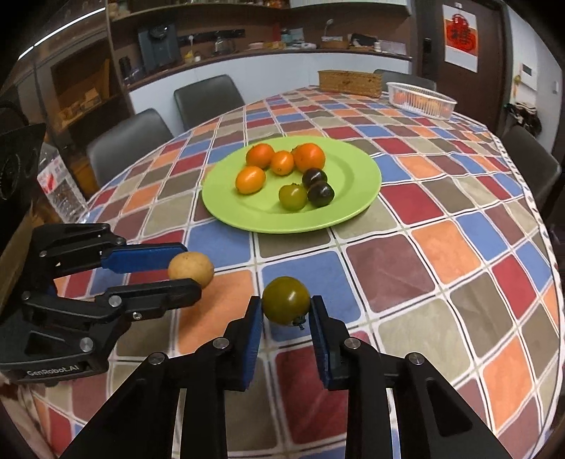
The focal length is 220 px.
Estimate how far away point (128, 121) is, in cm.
62.9
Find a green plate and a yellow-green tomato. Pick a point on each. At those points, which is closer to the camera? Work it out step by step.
Green plate: pixel (354, 176), depth: about 24.7 cm
Yellow-green tomato: pixel (285, 300), depth: about 11.2 cm
Comparison: 11.2 < 24.7
Closer to the camera: yellow-green tomato
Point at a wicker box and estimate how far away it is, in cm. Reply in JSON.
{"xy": [362, 83], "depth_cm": 63.4}
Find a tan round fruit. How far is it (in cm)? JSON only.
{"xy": [189, 265], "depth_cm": 11.5}
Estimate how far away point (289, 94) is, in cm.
72.7
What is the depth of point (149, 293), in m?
0.092
